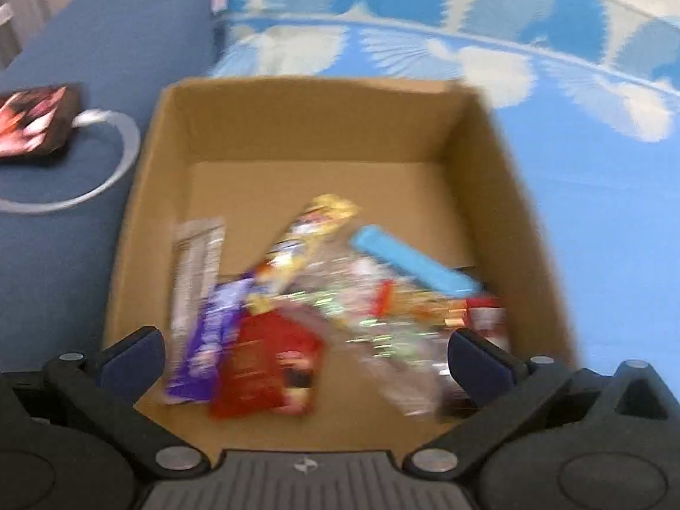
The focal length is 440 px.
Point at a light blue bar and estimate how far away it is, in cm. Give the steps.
Location: (409, 265)
Edge pixels: (355, 232), (472, 296)
Span in the image = √((472 - 355)² + (296 - 232)²) = 133 px
True span ≈ 11.4 cm
Depth = focal length · true span / span in the image = 440 · 11.4 / 133 = 37.7 cm
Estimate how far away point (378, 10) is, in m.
0.595
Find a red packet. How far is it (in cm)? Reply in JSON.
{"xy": [268, 367], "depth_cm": 29.7}
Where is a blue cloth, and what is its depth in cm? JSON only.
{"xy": [643, 215], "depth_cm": 44.1}
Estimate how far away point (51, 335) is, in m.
0.237
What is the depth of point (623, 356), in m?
0.339
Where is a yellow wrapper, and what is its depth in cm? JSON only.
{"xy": [315, 227], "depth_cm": 36.4}
